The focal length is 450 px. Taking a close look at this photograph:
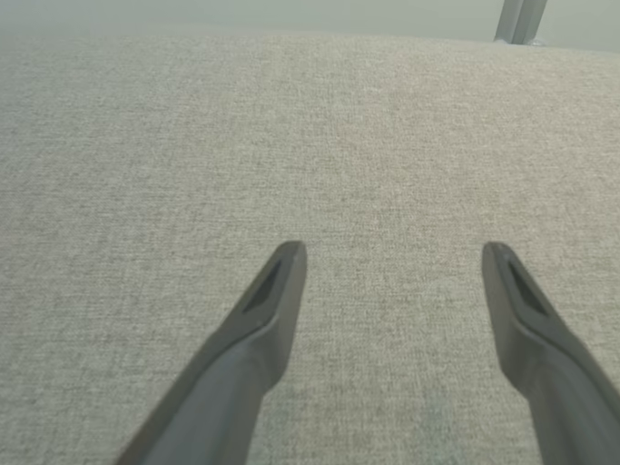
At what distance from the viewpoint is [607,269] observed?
0.508 feet

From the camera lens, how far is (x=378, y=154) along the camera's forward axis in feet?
0.67

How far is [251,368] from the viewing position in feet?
0.27

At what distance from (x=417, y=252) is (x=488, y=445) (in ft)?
0.23

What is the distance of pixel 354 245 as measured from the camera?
166 millimetres

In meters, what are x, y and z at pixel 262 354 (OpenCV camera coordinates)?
(-0.008, 0.023, 0.085)

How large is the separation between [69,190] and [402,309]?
13.9 cm

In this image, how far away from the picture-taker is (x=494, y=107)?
0.23 meters

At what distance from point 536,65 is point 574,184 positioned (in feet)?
0.41

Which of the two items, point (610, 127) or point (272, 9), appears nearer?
point (610, 127)

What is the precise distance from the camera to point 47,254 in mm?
167

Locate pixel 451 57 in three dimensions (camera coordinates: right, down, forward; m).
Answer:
(0.091, -0.113, 0.276)

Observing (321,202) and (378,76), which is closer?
(321,202)

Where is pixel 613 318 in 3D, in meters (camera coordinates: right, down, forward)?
(0.106, 0.030, 0.141)

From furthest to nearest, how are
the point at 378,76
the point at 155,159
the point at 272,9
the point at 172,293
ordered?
the point at 272,9
the point at 378,76
the point at 155,159
the point at 172,293

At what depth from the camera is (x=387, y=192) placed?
0.18 metres

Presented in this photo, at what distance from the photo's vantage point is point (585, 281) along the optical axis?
15.2 centimetres

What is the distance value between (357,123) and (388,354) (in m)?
0.12

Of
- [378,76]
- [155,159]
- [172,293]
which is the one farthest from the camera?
[378,76]

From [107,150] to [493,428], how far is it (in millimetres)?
188

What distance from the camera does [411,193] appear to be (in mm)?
185

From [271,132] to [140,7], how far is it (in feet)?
1.64

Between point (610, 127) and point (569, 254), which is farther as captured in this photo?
point (610, 127)
